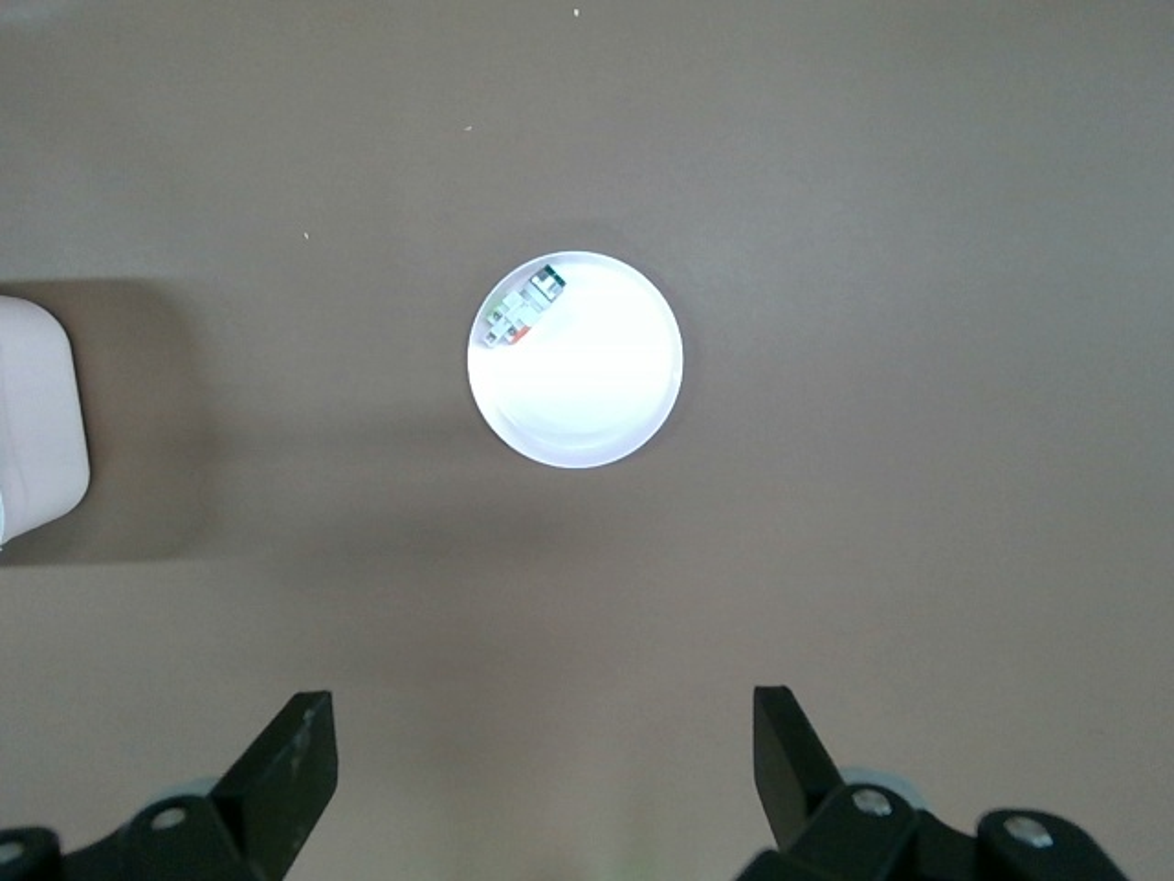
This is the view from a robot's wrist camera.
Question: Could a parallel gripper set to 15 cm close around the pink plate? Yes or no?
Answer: No.

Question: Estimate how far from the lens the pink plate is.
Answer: 62.5 cm.

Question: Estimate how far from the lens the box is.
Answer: 57.3 cm.

